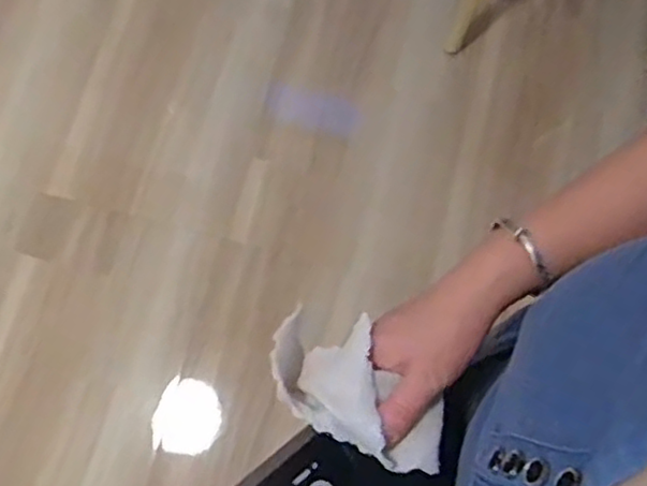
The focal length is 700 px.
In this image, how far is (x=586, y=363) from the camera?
27.1cm

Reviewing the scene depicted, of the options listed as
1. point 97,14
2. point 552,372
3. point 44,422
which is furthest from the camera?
point 97,14

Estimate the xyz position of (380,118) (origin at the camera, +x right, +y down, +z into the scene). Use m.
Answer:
(0.158, -0.346, 1.946)

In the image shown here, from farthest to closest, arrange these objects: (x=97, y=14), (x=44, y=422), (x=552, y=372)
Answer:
1. (x=97, y=14)
2. (x=44, y=422)
3. (x=552, y=372)

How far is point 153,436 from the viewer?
1452 millimetres

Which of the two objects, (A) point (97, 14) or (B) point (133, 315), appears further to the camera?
(A) point (97, 14)

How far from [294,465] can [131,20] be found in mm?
1752

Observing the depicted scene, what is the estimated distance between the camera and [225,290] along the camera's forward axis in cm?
144.8

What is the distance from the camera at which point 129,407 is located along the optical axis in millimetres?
1434

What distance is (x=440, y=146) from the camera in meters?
1.906

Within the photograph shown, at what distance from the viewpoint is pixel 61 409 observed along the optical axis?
1397 mm

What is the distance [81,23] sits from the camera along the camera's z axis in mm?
1874

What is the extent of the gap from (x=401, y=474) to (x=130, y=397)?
1.140m

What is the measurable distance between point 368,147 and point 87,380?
1.008m

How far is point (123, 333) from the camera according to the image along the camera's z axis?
1436 mm

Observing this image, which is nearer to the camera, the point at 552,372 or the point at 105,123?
the point at 552,372

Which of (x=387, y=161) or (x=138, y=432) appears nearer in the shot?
(x=138, y=432)

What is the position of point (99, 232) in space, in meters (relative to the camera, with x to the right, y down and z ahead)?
(-0.461, -0.022, 1.445)

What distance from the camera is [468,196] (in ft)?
6.505

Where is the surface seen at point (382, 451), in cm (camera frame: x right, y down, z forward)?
(3.3, 11.7, 39.3)

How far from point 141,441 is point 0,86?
1.071m

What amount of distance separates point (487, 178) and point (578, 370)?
171.8cm

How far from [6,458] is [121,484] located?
222mm
